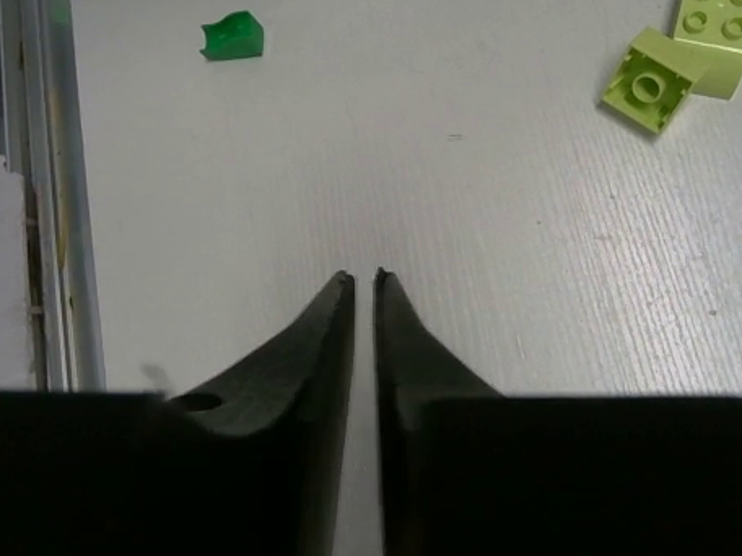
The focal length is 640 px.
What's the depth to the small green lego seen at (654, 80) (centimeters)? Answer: About 28 cm.
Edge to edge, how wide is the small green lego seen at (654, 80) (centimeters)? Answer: About 3 cm.
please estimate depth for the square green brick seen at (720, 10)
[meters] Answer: About 0.28 m.
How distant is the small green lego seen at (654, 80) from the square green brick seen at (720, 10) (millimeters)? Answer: About 42 mm.
